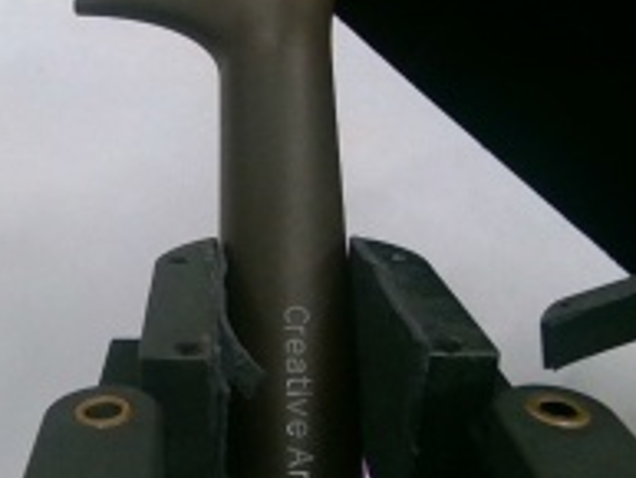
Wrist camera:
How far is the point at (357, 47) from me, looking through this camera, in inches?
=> Maybe 18.3 in.
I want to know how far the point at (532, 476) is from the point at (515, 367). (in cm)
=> Somewhere around 27.2 cm.
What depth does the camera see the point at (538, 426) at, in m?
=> 0.071 m.
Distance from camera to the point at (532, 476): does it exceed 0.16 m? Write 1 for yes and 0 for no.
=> 0
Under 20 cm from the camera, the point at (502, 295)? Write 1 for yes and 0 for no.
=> 0
